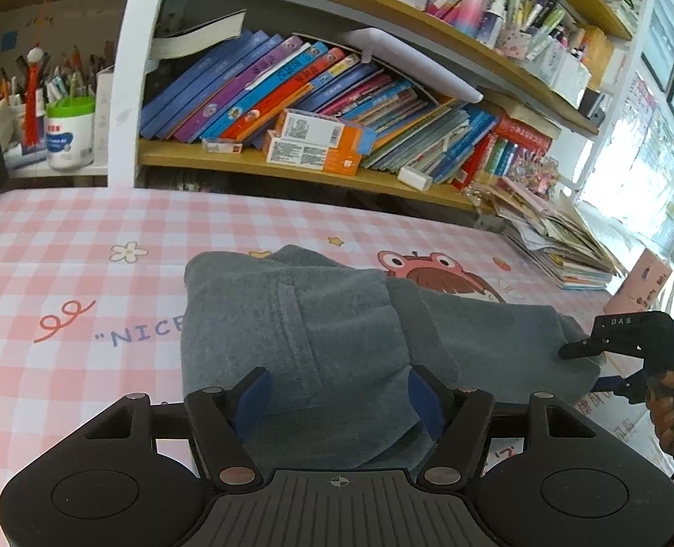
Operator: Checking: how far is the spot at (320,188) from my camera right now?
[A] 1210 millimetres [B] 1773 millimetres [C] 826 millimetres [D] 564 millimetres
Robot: [D]
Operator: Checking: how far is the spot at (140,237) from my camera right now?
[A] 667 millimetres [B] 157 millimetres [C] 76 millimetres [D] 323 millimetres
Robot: [D]
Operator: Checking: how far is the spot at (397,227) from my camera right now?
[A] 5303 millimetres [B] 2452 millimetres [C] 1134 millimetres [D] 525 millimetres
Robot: [D]
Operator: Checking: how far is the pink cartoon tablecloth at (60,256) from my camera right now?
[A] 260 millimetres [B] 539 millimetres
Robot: [A]
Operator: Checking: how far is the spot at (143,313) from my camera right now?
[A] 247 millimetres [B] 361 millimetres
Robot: [A]
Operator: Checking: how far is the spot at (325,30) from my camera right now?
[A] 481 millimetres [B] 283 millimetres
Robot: [A]
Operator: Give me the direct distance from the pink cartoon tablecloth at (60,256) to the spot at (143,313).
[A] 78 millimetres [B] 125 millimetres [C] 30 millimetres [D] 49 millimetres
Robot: [B]
